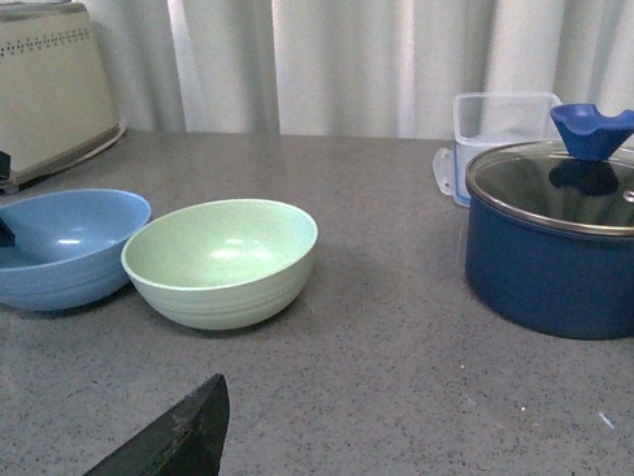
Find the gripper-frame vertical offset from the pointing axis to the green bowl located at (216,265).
13.9 cm down
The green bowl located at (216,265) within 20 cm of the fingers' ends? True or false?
False
